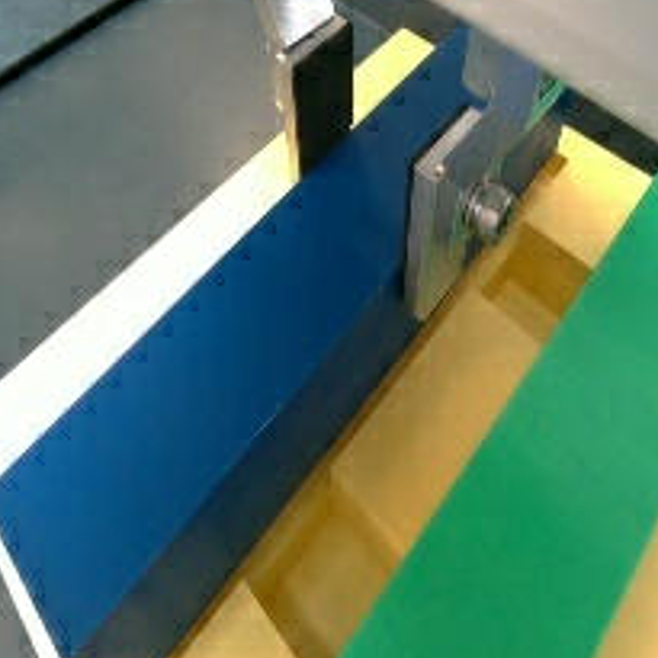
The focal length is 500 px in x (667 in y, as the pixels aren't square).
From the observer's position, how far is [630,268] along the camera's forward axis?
13.5 centimetres

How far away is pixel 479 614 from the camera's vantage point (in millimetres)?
98

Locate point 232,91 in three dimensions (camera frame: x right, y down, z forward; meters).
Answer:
(-0.061, -0.114, 0.324)

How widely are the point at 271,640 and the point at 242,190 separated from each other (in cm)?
12.7

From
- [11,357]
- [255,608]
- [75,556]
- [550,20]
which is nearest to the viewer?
[550,20]

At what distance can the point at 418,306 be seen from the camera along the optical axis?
0.14m

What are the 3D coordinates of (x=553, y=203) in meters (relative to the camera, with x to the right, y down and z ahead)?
(0.085, -0.035, 0.186)

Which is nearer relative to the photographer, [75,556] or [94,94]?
[75,556]

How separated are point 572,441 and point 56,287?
24.7 centimetres

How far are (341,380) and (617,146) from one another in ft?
0.64

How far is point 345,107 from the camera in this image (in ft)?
0.51

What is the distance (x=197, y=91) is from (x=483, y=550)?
11.53 inches

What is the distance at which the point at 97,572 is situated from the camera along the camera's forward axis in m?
0.11

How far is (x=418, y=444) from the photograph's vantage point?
145 mm

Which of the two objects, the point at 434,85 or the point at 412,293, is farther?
the point at 434,85

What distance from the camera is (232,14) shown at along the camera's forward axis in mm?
366

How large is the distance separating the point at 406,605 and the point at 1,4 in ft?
1.31

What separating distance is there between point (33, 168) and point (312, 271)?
0.25 meters

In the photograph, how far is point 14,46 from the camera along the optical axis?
348 mm

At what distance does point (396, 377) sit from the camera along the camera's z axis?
0.16 metres

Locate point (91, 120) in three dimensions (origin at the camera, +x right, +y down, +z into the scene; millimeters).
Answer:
(-150, -99, 322)

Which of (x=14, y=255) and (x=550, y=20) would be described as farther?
(x=14, y=255)

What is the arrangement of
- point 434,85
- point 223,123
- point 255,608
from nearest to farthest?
1. point 255,608
2. point 434,85
3. point 223,123
